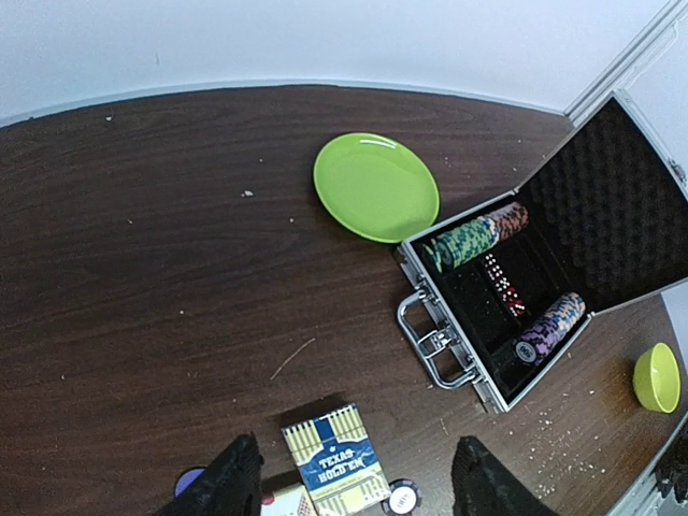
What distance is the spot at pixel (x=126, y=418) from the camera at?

24.6 cm.

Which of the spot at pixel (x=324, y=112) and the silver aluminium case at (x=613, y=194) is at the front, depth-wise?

The silver aluminium case at (x=613, y=194).

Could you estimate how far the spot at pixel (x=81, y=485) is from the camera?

20.7 cm.

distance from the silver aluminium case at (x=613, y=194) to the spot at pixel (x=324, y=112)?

36.9 cm.

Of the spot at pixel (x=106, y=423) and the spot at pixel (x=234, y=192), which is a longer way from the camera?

The spot at pixel (x=234, y=192).

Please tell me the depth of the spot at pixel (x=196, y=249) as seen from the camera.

32.4 cm.

